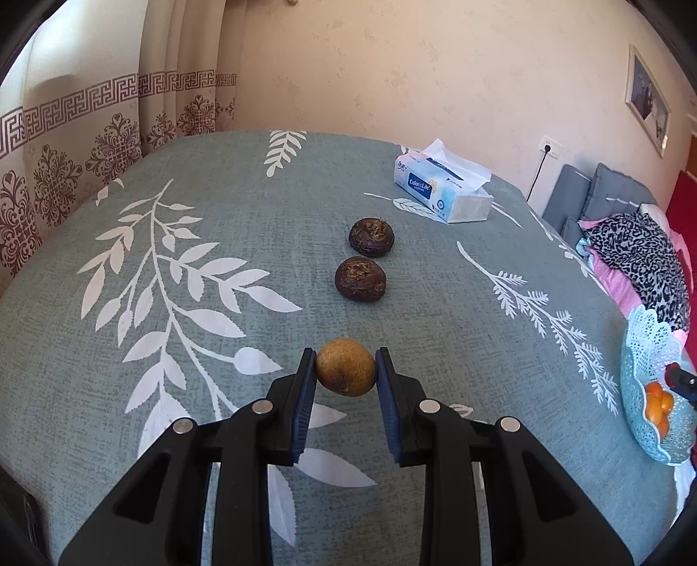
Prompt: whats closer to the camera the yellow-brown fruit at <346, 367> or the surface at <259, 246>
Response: The yellow-brown fruit at <346, 367>

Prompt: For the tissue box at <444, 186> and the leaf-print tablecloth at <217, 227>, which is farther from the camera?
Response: The tissue box

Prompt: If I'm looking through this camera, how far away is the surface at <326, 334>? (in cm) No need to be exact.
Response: ~17cm

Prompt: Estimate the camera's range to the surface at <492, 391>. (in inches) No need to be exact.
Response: ~6in

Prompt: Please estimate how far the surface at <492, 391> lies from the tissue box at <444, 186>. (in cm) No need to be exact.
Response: ~24cm

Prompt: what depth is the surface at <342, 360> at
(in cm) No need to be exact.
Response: ~11cm

